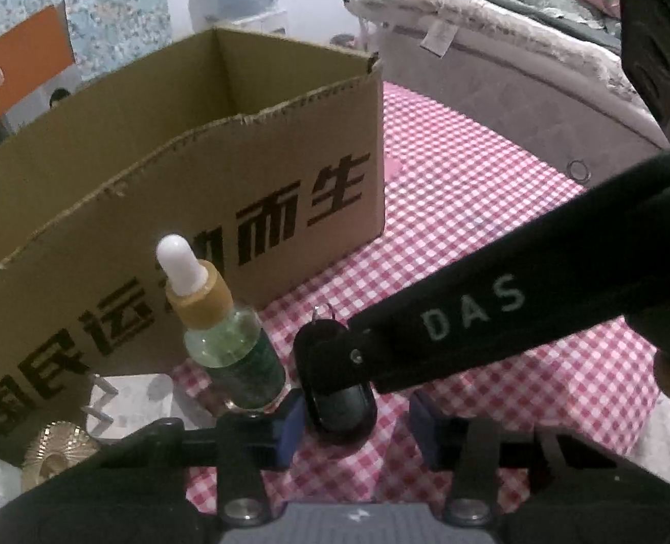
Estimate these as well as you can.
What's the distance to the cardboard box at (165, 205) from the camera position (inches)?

The camera is 5.0 inches from the cardboard box at (165, 205).

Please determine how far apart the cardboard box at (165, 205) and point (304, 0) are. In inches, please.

About 74.3 inches.

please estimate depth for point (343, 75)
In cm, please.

It's 17.1 centimetres away.

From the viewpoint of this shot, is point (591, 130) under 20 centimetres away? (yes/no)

no

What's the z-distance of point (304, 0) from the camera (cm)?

Approximately 150.2 centimetres.

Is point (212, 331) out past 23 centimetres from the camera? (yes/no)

no

